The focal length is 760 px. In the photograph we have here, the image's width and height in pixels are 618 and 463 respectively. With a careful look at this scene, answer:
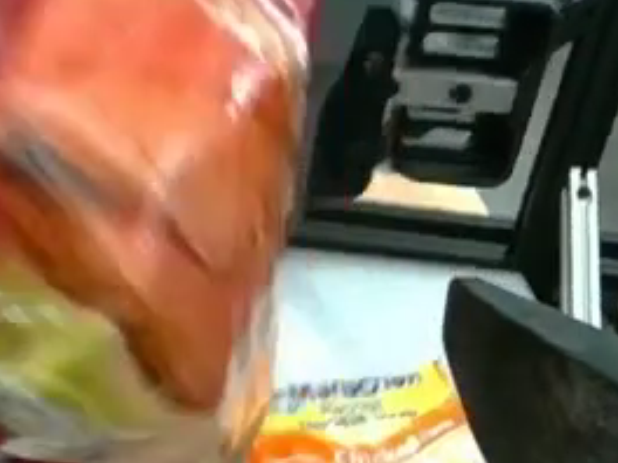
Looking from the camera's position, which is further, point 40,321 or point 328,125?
point 328,125

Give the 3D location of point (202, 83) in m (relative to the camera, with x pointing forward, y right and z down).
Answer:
(0.063, -0.009, -0.013)

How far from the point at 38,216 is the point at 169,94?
0.048ft

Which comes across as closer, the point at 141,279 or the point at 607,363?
the point at 141,279

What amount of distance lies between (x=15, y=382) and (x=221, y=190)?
2.4cm

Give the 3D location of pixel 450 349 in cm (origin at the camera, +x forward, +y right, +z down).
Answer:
(11.3, 1.9, 1.6)

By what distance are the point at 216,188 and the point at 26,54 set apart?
1.9 cm

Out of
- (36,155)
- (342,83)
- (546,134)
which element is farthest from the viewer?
(546,134)

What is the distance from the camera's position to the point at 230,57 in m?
0.065

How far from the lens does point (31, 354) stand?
6.1 cm

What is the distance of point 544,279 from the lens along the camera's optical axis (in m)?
0.647

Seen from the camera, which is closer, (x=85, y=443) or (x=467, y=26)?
(x=85, y=443)

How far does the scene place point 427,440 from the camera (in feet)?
1.398

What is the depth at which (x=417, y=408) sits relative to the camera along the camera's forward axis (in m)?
0.446

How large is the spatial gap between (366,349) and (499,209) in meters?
0.267

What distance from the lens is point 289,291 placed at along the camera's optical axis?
59.0 centimetres

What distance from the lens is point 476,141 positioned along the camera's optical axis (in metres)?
0.231

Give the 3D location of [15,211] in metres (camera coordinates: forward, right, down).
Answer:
(0.057, -0.023, -0.002)

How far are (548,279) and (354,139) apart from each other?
0.476 meters

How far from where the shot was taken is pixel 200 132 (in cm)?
6.2

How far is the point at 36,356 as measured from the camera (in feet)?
0.202

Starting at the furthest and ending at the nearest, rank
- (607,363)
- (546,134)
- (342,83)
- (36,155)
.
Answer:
(546,134) > (342,83) > (607,363) > (36,155)
